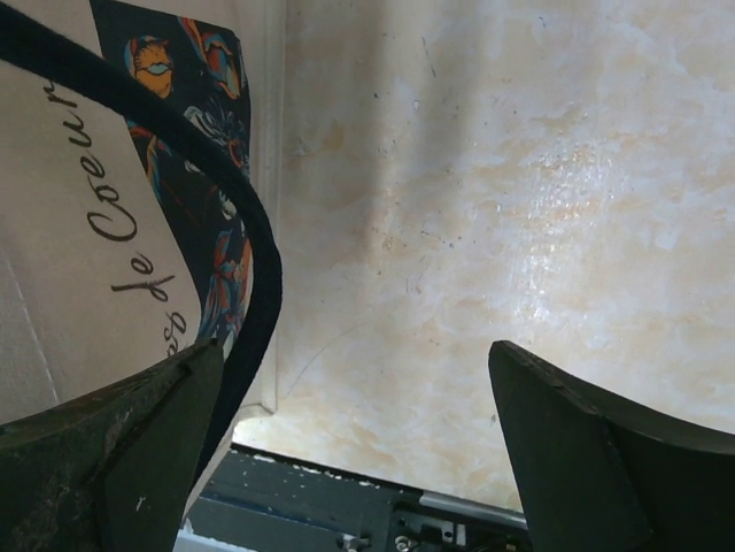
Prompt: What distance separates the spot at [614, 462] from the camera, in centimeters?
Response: About 7.7 cm.

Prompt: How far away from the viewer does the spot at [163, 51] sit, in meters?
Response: 0.188 m from the camera.

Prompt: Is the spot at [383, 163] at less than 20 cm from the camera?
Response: Nope

